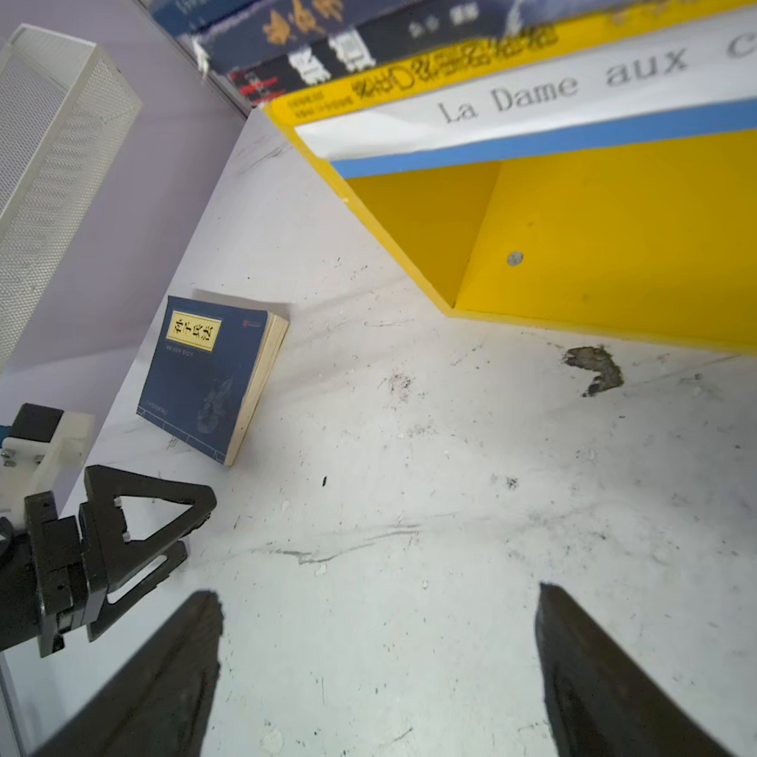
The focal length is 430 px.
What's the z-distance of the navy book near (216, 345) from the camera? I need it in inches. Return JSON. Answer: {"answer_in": 16.4}
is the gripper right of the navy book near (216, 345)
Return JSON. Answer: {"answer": true}
